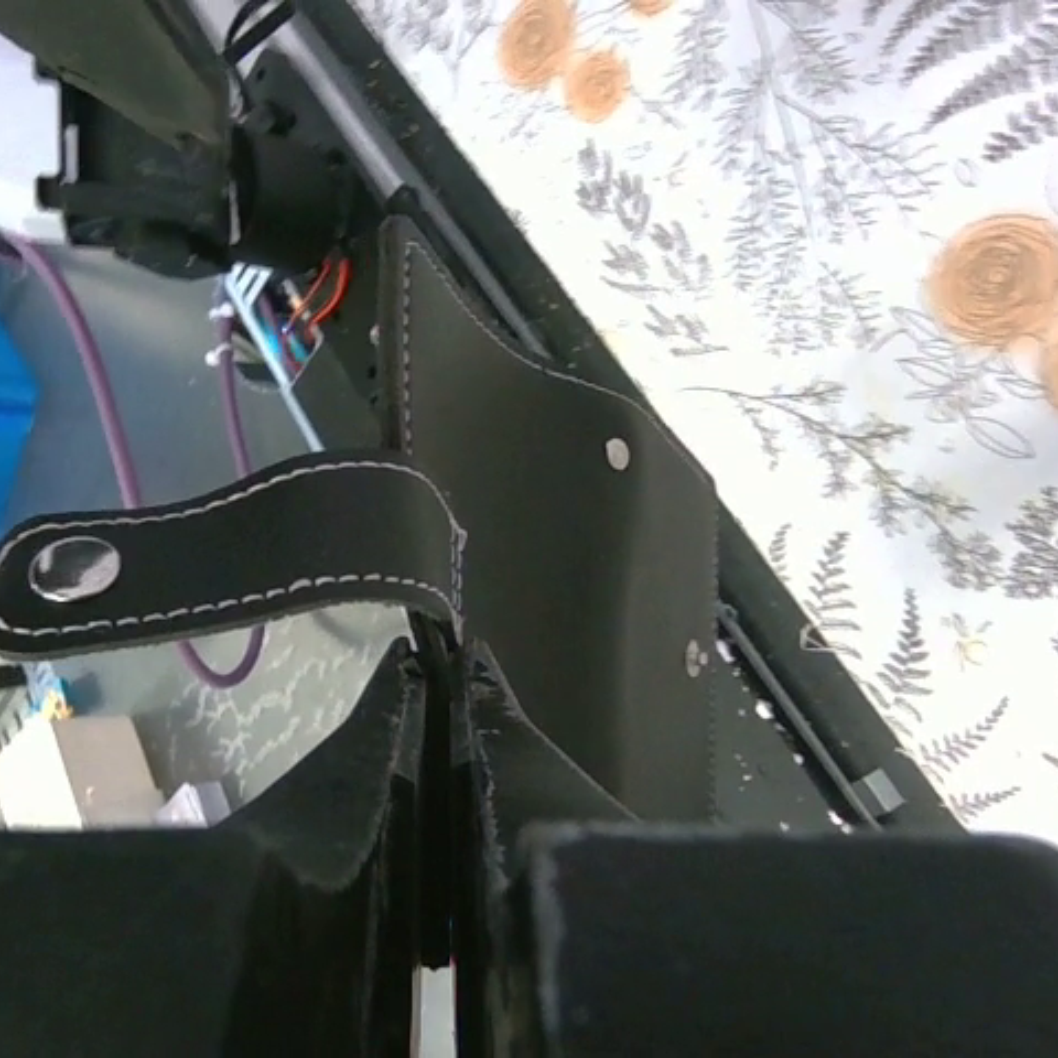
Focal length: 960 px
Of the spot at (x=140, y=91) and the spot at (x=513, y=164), the spot at (x=140, y=91) is higher.
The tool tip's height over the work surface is 0.226 metres.
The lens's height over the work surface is 0.336 metres.
